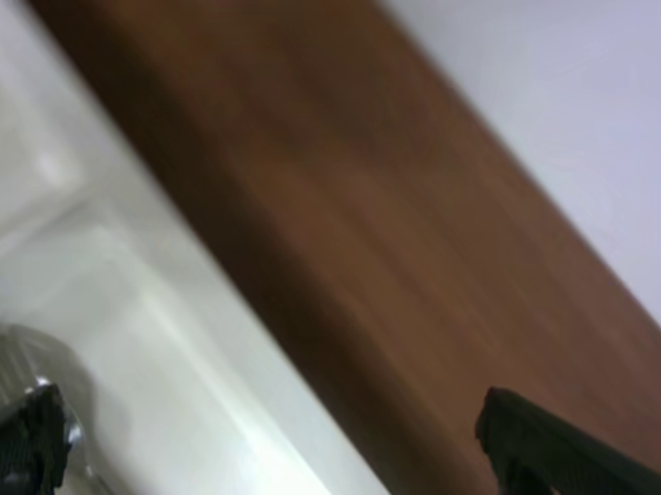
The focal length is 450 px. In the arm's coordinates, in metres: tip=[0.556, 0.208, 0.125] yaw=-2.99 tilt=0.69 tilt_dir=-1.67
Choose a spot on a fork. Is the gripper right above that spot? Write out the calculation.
Fork: at (11, 376)
Going straight down, the gripper lands at: (220, 376)
Error right in the picture ~ -0.092 m
Error up in the picture ~ 0.001 m
Picture right, in the arm's axes = (cos(yaw), sin(yaw)) = (cos(-2.99), sin(-2.99)) = (-0.989, -0.151)
Picture up, in the arm's axes = (-sin(yaw), cos(yaw)) = (0.151, -0.989)
Move = error right * picture right + error up * picture up = -0.092 * (-0.989, -0.151) + 0.001 * (0.151, -0.989) = (0.091, 0.013) m
Target = tip + move = (0.556, 0.208) + (0.091, 0.013) = (0.647, 0.221) m
Length of the move = sqrt(0.091**2 + 0.013**2) = 0.092 m
Lined up (within 0.02 m)? 0.092 >= 0.02, so no
